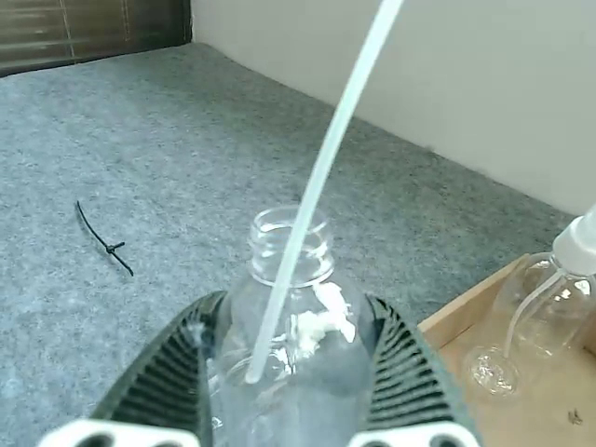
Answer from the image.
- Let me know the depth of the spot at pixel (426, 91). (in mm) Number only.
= 471
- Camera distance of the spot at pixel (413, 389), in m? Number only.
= 0.087
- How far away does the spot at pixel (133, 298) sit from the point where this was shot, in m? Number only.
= 0.284
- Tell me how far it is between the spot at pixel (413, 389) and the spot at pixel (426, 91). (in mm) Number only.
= 439
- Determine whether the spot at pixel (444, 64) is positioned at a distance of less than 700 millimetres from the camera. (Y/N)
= Y
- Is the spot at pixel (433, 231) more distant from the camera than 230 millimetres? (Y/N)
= Y
